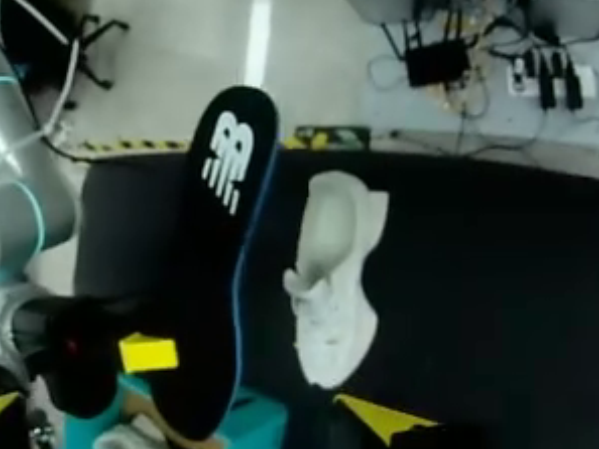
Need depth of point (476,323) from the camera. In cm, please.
51.3cm
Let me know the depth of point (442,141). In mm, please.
1207mm
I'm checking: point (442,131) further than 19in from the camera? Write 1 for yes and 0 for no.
1
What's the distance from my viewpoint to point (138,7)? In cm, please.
205.8cm
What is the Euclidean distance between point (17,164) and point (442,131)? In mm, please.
1107mm
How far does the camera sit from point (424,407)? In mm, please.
532mm
